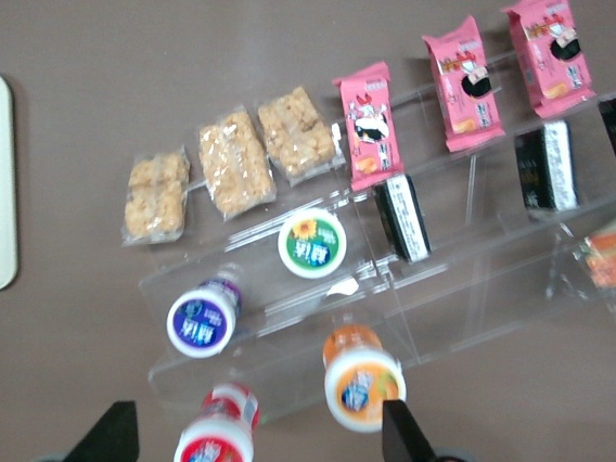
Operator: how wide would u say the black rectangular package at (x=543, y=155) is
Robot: 0.045 meters
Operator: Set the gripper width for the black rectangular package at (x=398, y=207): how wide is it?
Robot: 0.033 meters
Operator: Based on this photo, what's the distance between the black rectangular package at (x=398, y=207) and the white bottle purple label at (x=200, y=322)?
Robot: 0.194 meters
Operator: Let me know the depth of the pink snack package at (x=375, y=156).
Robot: 0.431 meters
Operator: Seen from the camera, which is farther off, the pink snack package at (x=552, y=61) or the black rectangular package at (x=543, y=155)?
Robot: the pink snack package
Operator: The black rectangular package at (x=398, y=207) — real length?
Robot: 0.075 meters
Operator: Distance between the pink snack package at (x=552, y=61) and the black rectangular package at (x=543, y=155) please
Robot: 0.135 meters
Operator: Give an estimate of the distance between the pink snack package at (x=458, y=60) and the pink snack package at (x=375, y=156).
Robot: 0.124 meters
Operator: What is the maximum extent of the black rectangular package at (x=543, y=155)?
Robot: 0.069 meters
